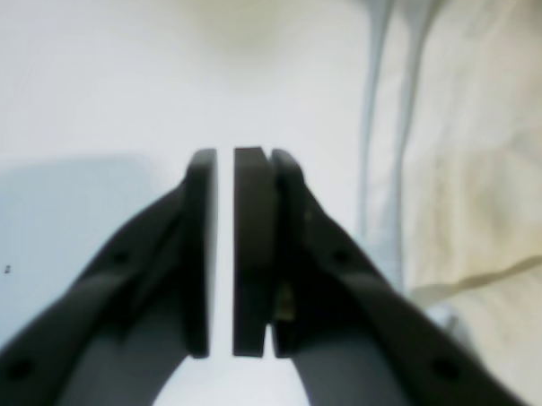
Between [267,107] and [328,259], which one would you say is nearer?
[328,259]

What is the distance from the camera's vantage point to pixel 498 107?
147 mm

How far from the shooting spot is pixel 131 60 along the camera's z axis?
14.7 cm

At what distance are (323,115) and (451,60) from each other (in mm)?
39

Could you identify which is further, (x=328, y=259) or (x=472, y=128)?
(x=472, y=128)

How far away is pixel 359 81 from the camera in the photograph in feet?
0.478

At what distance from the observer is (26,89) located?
0.491ft

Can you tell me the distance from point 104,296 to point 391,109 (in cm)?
10.5

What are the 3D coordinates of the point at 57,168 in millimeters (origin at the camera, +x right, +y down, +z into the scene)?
(-69, -11, 154)

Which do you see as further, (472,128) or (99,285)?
(472,128)

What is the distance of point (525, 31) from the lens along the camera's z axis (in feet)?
0.467

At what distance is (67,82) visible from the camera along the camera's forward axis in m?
0.149

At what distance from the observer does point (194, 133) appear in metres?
0.151

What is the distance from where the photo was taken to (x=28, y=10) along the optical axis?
145 millimetres

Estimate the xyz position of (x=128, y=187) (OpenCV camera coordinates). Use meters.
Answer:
(-0.046, -0.005, 0.155)

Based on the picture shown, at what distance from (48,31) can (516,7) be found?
13.7 centimetres

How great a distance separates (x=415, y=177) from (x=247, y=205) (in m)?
0.074

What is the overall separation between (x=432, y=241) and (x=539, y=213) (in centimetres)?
3.2

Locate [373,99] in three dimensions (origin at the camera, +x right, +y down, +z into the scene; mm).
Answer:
(30, -31, 147)

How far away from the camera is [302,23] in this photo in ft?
0.470

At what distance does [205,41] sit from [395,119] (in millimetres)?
61
